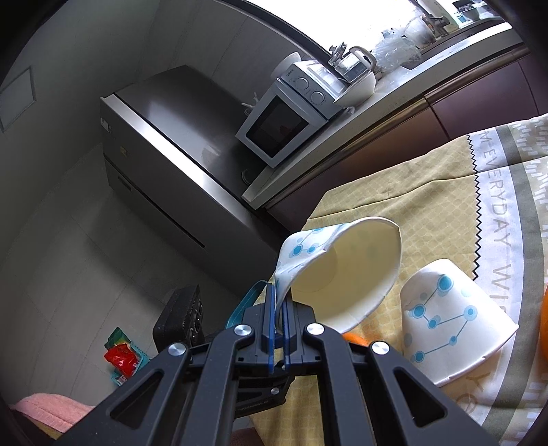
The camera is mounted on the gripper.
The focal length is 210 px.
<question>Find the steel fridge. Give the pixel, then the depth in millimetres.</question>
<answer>x=171, y=137, 775 mm</answer>
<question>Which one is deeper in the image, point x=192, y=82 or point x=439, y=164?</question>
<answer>point x=192, y=82</answer>
